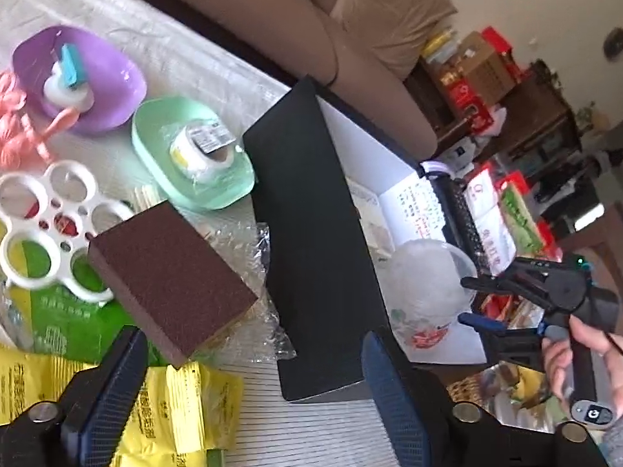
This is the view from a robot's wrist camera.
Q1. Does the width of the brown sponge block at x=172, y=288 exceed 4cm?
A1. Yep

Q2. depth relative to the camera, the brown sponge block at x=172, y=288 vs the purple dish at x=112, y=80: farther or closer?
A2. closer

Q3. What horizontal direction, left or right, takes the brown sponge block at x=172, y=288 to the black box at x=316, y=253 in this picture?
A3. right

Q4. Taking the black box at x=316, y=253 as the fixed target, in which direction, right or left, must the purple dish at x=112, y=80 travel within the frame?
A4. right

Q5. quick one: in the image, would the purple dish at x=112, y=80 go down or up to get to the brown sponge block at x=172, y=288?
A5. down

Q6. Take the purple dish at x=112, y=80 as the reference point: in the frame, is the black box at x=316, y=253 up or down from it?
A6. down

